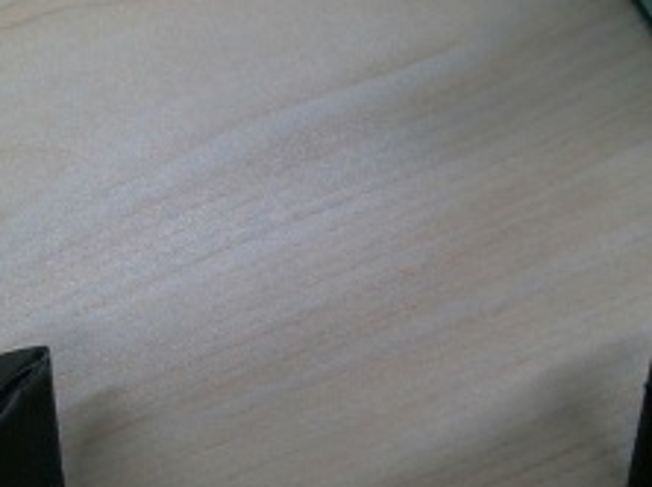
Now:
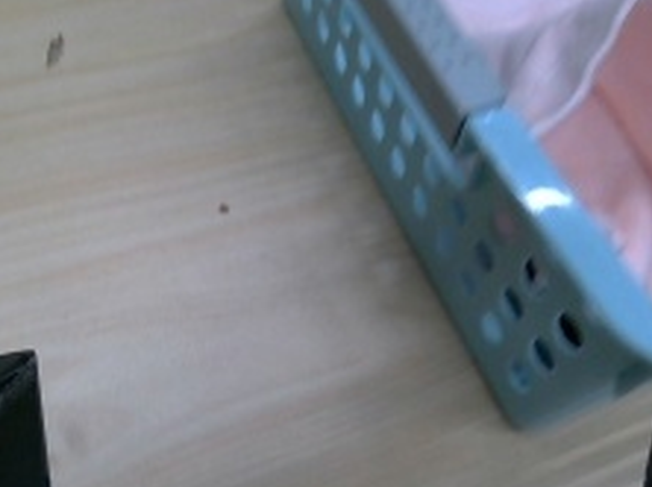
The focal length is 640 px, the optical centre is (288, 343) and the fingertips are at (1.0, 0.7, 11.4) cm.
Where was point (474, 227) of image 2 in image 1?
out of view
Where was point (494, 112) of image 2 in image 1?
out of view
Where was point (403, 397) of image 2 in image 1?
[529, 103]
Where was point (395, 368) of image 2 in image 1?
[512, 55]
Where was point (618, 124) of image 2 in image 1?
out of view
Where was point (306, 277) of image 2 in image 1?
out of view
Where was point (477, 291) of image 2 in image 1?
out of view
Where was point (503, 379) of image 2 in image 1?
out of view
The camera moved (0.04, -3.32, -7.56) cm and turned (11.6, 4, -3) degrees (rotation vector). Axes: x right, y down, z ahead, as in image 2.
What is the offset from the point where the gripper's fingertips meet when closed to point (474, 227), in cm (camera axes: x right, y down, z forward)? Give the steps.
Same point in image 1: out of view, so can't triangulate
Estimated depth ~ 17.0 cm
Right of the camera = (x - centre x) * depth / focal length = (474 - 288) * 17.0 / 640 = 4.9 cm
Down from the camera = (y - centre y) * depth / focal length = (227 - 343) * 17.0 / 640 = -3.1 cm
Offset = (right, down, depth) - fingertips = (4.9, -3.1, 17.0) - (1.0, 0.7, 11.4) = (3.9, -3.8, 5.6) cm
Is that point where the fingertips would close? no
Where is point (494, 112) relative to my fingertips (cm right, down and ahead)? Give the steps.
Same point in image 1: out of view, so can't triangulate
Estimated depth ~ 13.0 cm
Right of the camera = (x - centre x) * depth / focal length = (494 - 288) * 13.0 / 640 = 4.2 cm
Down from the camera = (y - centre y) * depth / focal length = (112 - 343) * 13.0 / 640 = -4.7 cm
Offset = (right, down, depth) - fingertips = (4.2, -4.7, 13.0) - (1.0, 0.7, 11.4) = (3.2, -5.4, 1.6) cm
Is that point where the fingertips would close? no
